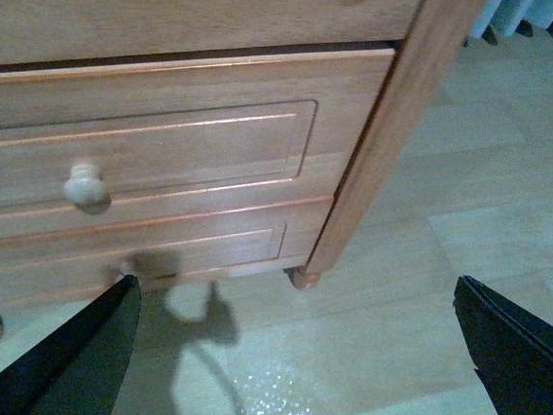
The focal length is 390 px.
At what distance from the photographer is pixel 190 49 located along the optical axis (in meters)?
0.180

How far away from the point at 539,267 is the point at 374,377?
34.0 centimetres

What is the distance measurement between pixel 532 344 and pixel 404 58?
177mm

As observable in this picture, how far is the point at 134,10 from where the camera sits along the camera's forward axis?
158mm

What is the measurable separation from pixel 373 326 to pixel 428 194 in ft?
0.875

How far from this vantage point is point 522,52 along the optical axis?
94.0 centimetres

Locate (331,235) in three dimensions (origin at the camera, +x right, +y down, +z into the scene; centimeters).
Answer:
(5.5, 2.8, 39.1)

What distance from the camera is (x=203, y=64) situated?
0.623 feet

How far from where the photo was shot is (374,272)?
585 mm

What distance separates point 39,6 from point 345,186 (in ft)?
0.759

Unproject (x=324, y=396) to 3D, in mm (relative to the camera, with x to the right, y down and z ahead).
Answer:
(61, 239, 492)

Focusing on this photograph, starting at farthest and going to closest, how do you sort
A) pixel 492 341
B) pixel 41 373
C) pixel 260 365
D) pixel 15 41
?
pixel 260 365, pixel 15 41, pixel 492 341, pixel 41 373

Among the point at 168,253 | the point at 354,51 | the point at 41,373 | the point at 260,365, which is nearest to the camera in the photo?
the point at 41,373

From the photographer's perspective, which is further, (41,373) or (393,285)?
(393,285)

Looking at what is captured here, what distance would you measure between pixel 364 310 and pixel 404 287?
0.243 feet

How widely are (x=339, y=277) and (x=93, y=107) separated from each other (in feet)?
1.474

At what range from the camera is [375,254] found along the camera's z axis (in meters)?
0.601

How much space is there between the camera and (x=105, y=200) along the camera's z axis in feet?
0.855

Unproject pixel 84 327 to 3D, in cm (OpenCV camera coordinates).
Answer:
(-3.8, 2.4, 7.6)

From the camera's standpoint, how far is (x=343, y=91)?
226 mm

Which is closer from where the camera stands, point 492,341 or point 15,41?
point 492,341

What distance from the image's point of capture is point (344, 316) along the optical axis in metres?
0.546

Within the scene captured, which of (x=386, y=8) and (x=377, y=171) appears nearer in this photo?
(x=386, y=8)
